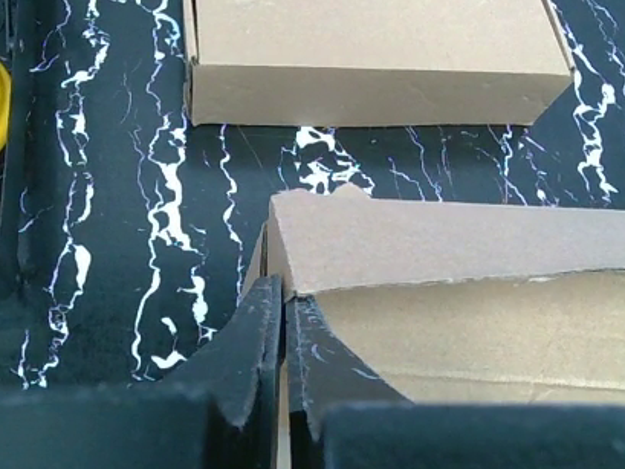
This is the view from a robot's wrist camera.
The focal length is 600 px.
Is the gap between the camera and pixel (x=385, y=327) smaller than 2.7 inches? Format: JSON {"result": false}
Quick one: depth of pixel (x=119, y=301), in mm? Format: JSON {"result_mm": 342}
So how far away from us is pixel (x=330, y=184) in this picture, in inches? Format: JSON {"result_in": 15.9}
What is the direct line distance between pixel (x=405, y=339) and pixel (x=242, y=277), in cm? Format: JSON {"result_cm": 20.3}
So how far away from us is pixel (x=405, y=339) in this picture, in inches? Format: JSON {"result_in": 6.8}
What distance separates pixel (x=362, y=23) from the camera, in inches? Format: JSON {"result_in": 15.3}
